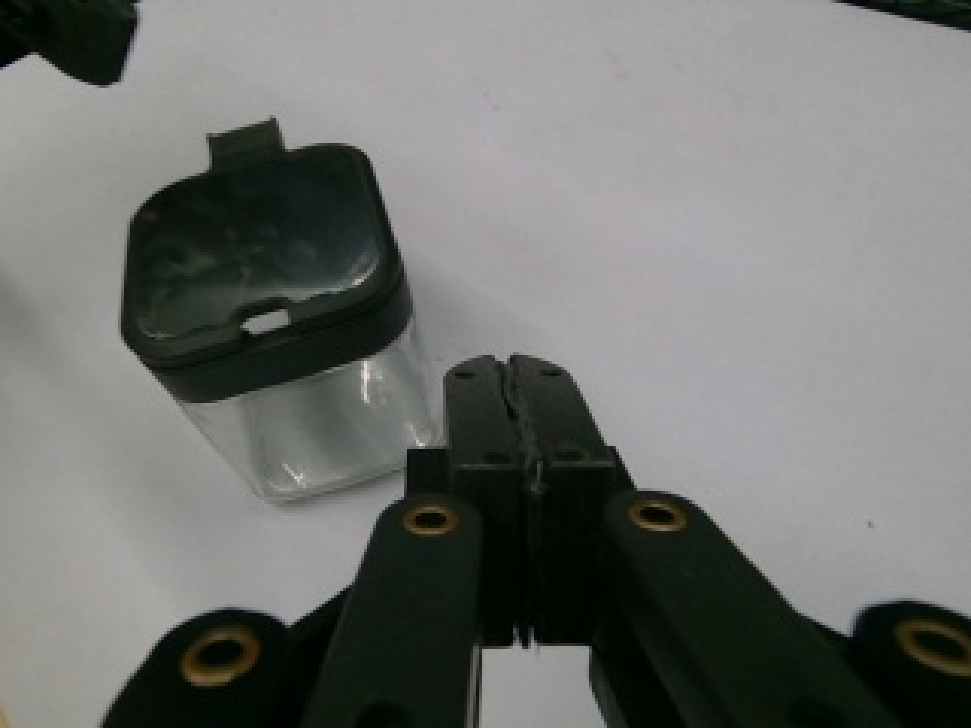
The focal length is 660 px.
the black lid range from camera	170 mm
estimated width of the black lid	71 mm
